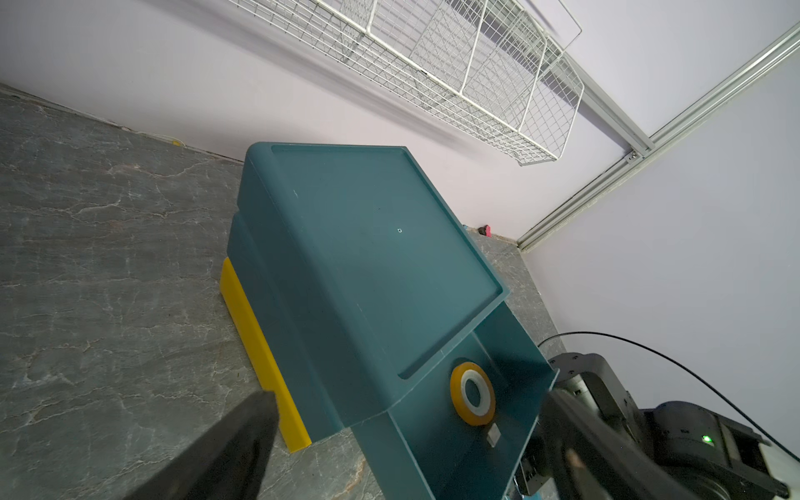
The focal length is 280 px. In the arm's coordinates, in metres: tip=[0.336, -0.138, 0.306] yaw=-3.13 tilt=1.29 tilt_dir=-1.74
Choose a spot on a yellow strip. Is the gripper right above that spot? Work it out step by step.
Yellow strip: pixel (293, 429)
Going straight down, the gripper lands at: (246, 488)
Error right in the picture ~ 0.020 m
Error up in the picture ~ 0.041 m
Picture right, in the arm's axes = (cos(yaw), sin(yaw)) = (cos(-3.13), sin(-3.13)) = (-1.000, -0.012)
Picture up, in the arm's axes = (-sin(yaw), cos(yaw)) = (0.012, -1.000)
Move = error right * picture right + error up * picture up = 0.020 * (-1.000, -0.012) + 0.041 * (0.012, -1.000) = (-0.020, -0.041) m
Target = tip + move = (0.336, -0.138) + (-0.020, -0.041) = (0.316, -0.179) m
Length of the move = sqrt((-0.020)**2 + (-0.041)**2) = 0.046 m
Lined up (within 0.02 m)? 0.046 >= 0.02, so no
